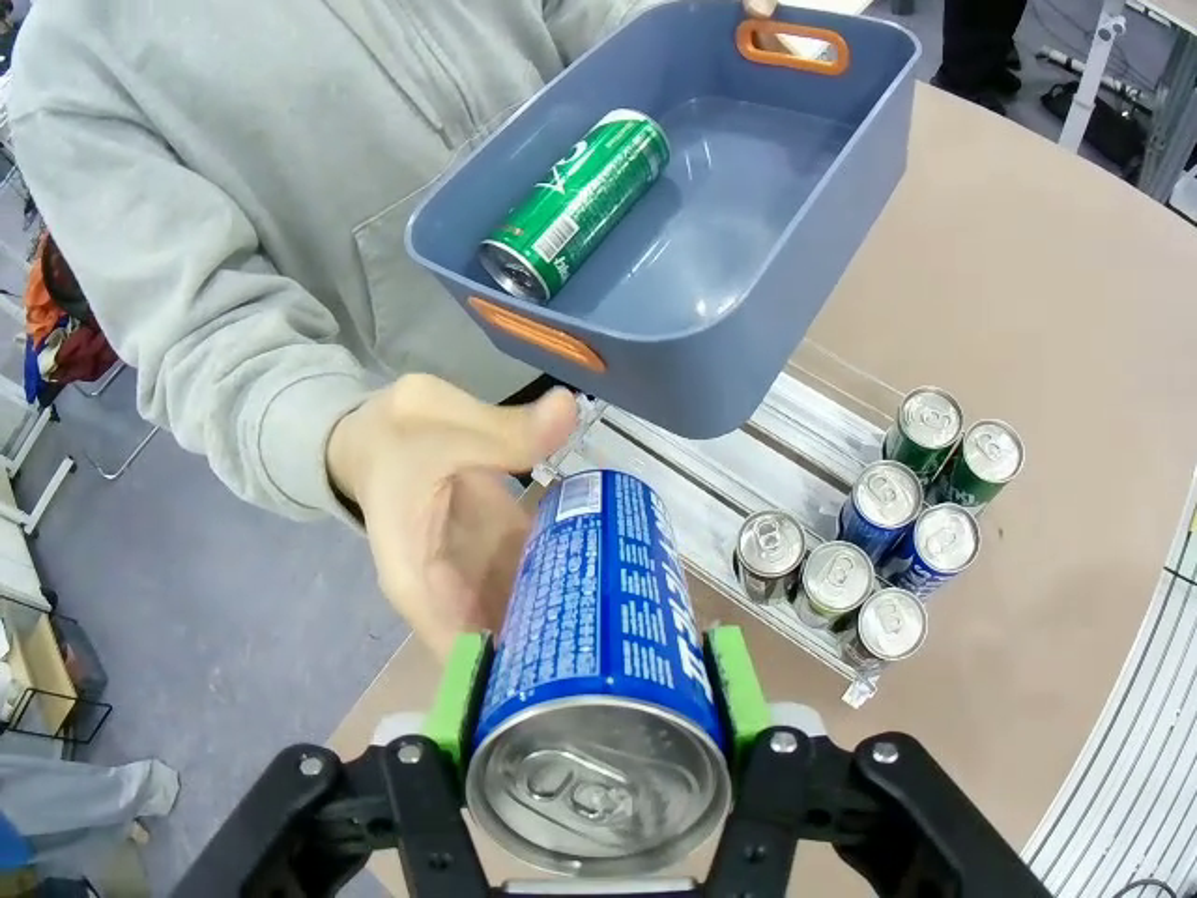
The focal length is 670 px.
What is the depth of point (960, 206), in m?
0.70
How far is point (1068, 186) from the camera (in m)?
0.68
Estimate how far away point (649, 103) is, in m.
0.46
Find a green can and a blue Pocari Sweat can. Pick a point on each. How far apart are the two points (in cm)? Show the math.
Green can: pixel (547, 238), depth ≈ 38.2 cm
Blue Pocari Sweat can: pixel (595, 777), depth ≈ 10.9 cm
Difference across the image ≈ 18.6 cm
Depth difference = 38.2 - 10.9 = 27.3 cm
Straight-line distance = √(difference across the image² + depth difference²) = √(18.6² + 27.3²) = 33.0 cm
